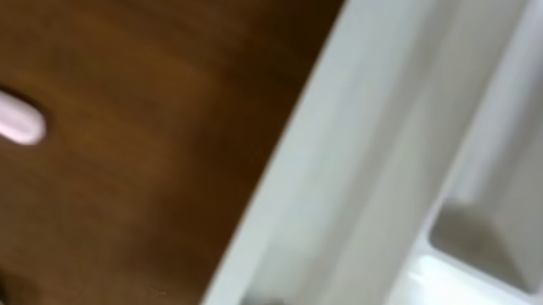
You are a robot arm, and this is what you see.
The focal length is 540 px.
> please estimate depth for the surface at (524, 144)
0.368 meters
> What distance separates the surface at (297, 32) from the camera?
0.329 meters
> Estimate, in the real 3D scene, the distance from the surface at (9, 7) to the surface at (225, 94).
0.132 meters
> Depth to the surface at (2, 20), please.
0.283 meters
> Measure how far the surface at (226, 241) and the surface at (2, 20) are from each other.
0.181 meters
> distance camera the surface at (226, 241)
0.319 meters
